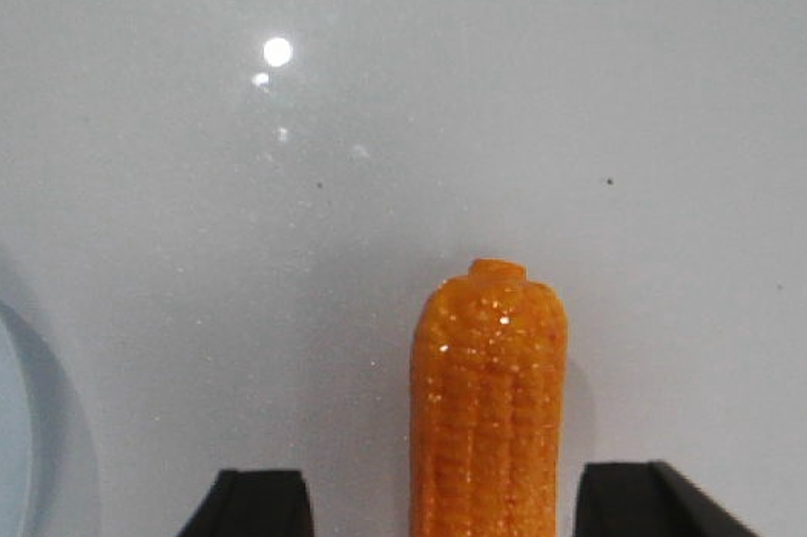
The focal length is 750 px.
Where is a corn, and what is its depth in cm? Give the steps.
Pixel: (490, 336)
Edge pixels: (411, 481), (556, 481)
Apparent size = 556 - 411 = 145 px
Actual size: about 3.9 cm
Distance = focal length * actual size / apparent size = 750 * 3.9 / 145 = 20.2 cm
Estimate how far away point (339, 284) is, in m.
0.255
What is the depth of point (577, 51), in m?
0.264
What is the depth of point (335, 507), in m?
0.242
